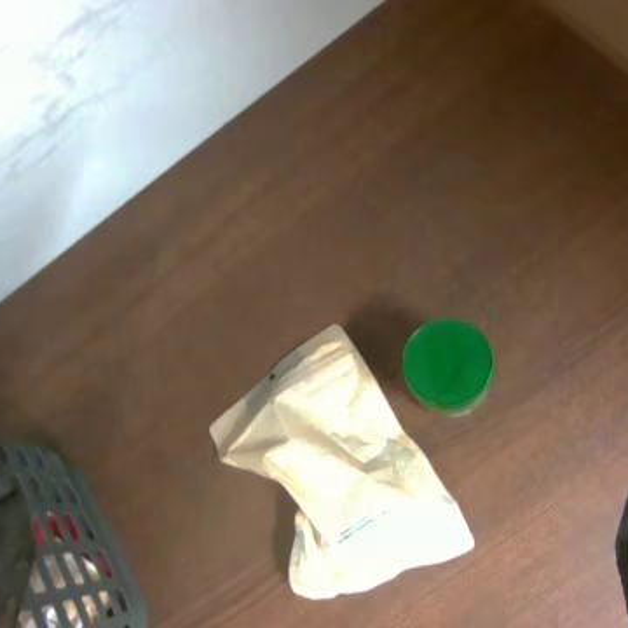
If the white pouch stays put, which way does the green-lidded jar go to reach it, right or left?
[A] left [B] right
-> A
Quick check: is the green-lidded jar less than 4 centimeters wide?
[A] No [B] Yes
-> A
